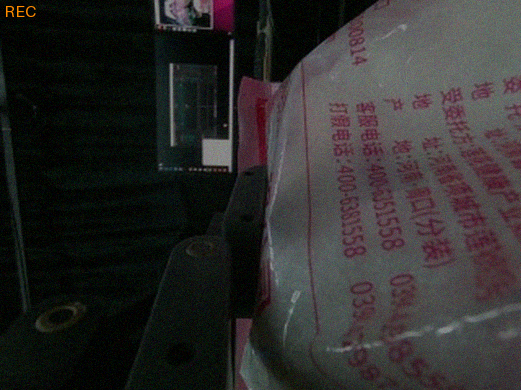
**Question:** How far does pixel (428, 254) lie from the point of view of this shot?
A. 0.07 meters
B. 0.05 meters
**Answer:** A.

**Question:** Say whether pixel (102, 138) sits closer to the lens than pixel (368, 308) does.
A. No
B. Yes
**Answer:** A.

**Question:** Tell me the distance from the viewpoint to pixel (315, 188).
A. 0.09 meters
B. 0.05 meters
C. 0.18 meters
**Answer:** A.

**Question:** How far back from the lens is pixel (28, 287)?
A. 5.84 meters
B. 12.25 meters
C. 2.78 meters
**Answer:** C.

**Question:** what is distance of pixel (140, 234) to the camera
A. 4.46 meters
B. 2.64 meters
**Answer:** B.

